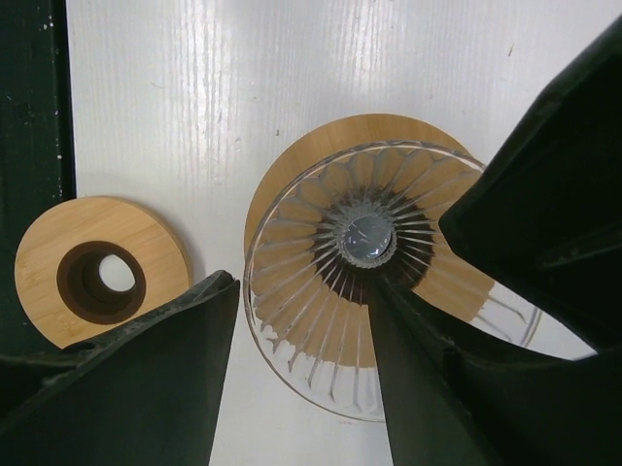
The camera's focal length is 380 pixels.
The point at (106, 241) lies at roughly 10 inches from the camera.
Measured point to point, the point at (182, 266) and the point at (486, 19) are 10 inches apart.
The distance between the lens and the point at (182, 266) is 10 inches.
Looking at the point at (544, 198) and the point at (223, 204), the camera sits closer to the point at (544, 198).
